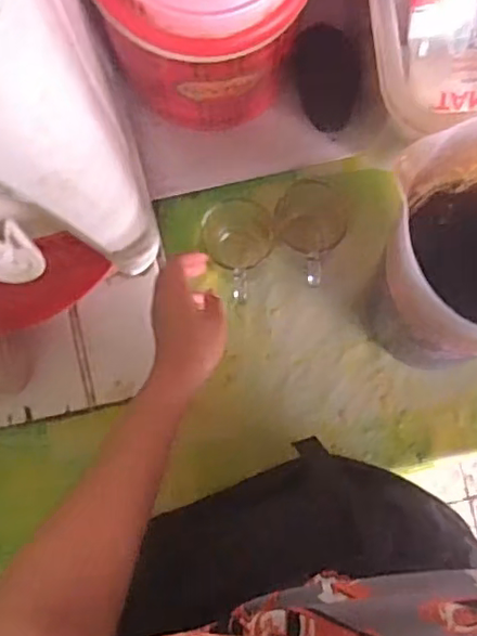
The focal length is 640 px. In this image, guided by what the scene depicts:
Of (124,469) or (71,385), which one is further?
(71,385)

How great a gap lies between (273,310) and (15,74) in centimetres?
42.8

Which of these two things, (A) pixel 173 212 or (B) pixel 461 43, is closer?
(B) pixel 461 43

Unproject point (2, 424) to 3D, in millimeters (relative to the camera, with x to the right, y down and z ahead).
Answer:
(-242, 110, 666)

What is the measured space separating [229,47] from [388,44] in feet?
0.40

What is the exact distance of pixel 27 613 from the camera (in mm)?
341

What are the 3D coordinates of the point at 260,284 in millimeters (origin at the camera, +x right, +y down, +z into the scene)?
(24, -35, 688)

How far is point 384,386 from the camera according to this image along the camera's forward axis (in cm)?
66.6

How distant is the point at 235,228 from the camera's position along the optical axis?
0.68 meters

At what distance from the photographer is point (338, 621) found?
0.940ft

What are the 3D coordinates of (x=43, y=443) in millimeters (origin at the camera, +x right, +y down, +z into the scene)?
(-201, 131, 667)

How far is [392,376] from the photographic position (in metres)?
0.67

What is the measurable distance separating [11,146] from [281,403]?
421 mm

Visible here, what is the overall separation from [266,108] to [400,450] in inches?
14.87

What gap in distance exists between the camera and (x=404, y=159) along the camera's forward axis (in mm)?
457

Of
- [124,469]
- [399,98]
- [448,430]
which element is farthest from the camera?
[448,430]

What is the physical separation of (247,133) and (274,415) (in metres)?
0.30

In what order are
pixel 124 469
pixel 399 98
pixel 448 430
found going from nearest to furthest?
1. pixel 124 469
2. pixel 399 98
3. pixel 448 430

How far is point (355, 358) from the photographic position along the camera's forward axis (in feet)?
2.22

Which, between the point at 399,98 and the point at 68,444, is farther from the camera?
the point at 68,444

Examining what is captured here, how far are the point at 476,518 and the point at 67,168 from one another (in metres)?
1.25

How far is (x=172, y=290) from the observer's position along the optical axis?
1.785 ft

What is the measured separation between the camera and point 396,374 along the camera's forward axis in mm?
667
